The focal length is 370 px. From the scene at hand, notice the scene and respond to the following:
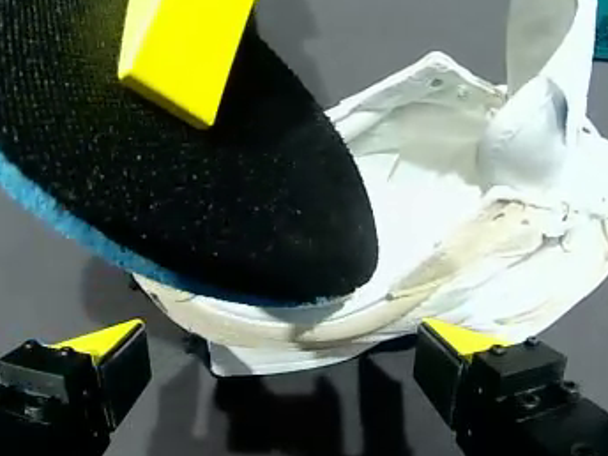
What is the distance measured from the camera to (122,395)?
86 mm

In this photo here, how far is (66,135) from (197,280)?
0.090 ft

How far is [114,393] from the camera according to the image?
0.080 m

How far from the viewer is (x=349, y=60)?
28.0cm

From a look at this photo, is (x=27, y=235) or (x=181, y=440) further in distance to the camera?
(x=27, y=235)

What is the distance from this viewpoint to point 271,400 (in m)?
0.182

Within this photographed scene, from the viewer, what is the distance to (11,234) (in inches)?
8.94

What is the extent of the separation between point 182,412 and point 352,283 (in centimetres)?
14.3

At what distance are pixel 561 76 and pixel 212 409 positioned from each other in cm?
20.3

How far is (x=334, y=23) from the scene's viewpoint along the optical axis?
30.2cm

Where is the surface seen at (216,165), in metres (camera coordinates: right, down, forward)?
(-0.015, -0.011, 0.062)

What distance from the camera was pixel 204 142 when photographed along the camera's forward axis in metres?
0.062

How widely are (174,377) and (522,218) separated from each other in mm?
183

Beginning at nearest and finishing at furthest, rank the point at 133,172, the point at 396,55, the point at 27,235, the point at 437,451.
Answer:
the point at 133,172
the point at 437,451
the point at 27,235
the point at 396,55

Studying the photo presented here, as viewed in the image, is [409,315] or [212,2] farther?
[409,315]

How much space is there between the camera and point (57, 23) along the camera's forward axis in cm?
3.8

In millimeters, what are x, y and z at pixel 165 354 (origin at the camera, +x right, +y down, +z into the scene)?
(-76, 72, 192)

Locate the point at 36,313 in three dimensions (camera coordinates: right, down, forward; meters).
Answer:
(-0.178, 0.063, 0.202)

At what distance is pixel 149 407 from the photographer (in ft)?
0.589

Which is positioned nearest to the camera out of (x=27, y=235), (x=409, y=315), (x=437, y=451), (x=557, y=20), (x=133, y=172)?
(x=133, y=172)

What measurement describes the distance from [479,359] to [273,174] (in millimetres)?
65

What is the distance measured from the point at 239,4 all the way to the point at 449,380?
0.340ft

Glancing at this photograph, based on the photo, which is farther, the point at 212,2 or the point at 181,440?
the point at 181,440
